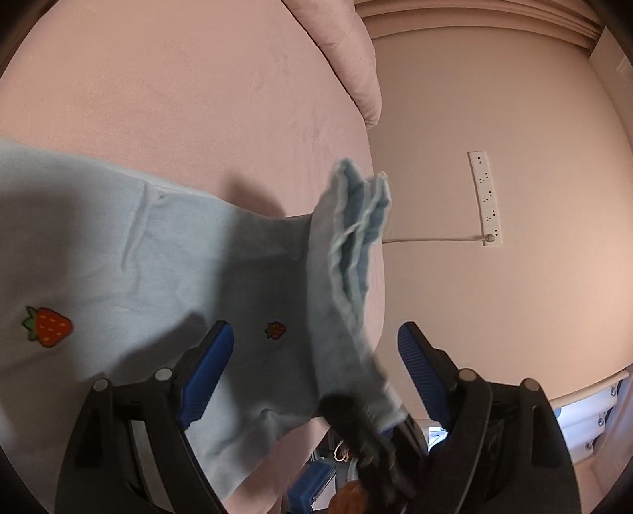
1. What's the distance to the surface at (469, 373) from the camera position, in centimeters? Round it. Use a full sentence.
The surface at (469, 373) appears at a camera distance of 7 centimeters.
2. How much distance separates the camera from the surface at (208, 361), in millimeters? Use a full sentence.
The z-distance from the camera to the surface at (208, 361) is 84 millimeters.
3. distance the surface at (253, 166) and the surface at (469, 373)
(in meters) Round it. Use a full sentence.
The surface at (469, 373) lies at a distance from the surface at (253, 166) of about 0.20 meters.
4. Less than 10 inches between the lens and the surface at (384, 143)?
no
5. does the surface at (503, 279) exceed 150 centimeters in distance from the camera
no
